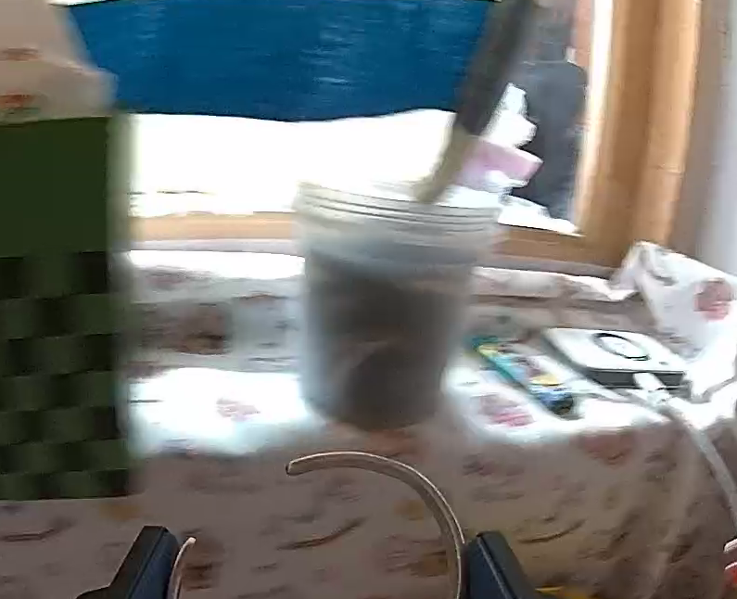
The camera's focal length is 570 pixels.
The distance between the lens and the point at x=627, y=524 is 0.327 m.
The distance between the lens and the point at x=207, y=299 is 0.310 m.
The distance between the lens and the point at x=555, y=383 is 0.306 m.
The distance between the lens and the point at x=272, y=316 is 0.321 m.
